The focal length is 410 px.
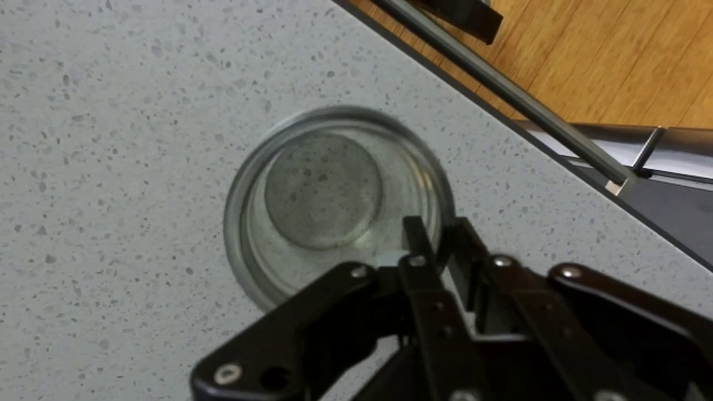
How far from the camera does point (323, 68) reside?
0.670 feet

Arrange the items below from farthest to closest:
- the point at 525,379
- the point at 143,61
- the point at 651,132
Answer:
the point at 651,132 > the point at 143,61 > the point at 525,379

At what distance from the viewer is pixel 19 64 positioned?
0.177 metres

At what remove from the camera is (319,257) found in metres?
0.222

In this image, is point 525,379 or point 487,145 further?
point 487,145

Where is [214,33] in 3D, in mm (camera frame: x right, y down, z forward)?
(-67, -79, 190)

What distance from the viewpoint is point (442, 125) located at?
0.225 m

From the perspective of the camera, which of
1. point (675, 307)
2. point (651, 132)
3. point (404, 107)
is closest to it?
point (675, 307)

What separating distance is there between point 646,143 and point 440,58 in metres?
0.466

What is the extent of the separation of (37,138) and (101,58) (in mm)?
46

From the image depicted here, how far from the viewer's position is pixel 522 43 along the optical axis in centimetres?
115.0

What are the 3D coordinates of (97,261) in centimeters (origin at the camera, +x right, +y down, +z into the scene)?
(-12.8, 2.9, 20.1)

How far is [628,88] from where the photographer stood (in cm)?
125.8

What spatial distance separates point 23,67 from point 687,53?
5.425 feet

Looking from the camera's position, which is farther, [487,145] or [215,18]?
[487,145]

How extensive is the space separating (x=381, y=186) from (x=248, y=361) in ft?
0.480

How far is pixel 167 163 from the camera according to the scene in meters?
0.198

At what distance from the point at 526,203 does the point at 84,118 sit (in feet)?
0.777

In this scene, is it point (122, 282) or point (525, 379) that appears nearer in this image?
point (525, 379)

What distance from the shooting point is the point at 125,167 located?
194 mm

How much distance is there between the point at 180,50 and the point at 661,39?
151.7 centimetres

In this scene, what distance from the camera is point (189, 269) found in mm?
211

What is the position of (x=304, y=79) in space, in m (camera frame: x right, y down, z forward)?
(-0.027, -0.061, 0.203)
